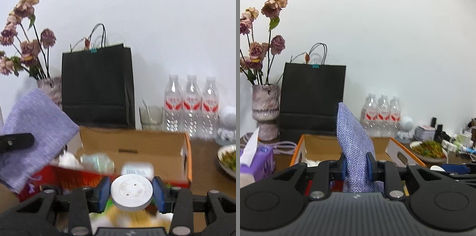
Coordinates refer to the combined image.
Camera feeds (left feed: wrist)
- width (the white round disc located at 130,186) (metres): 0.029
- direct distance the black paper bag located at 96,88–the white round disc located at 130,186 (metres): 0.494
